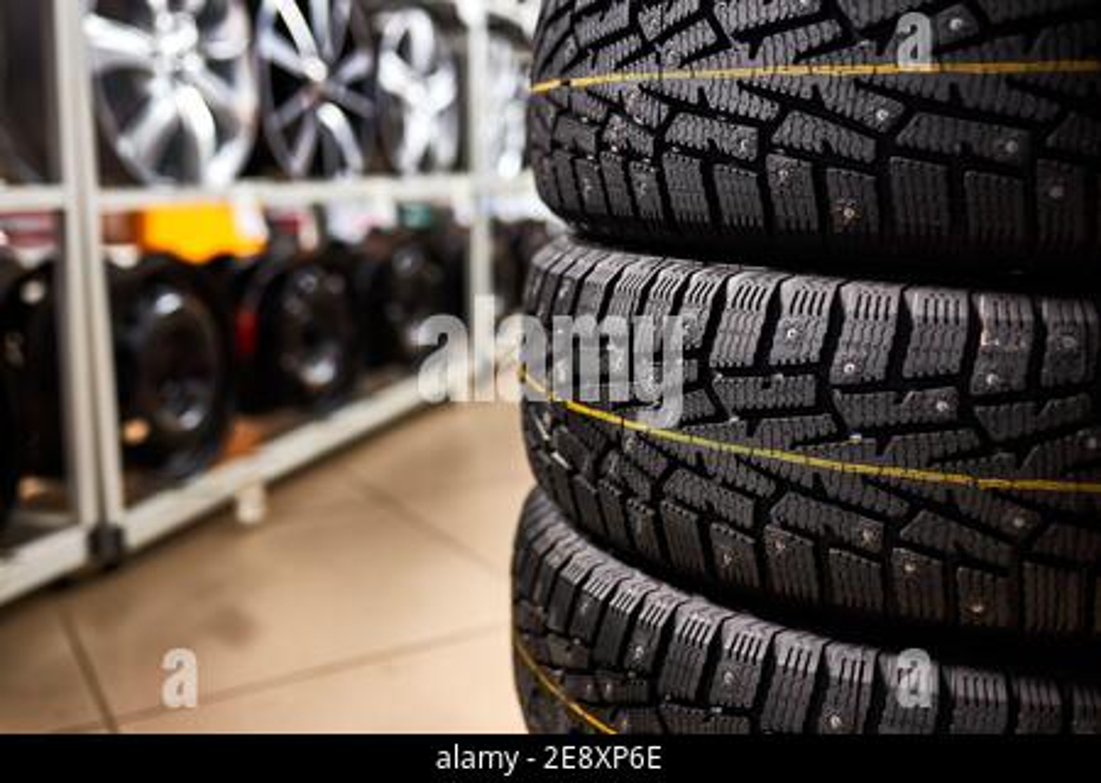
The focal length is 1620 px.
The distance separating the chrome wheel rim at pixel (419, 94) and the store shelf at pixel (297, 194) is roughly 0.83 meters.
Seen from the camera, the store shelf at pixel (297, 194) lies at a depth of 3.58 meters.
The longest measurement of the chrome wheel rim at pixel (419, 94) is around 0.43 meters.
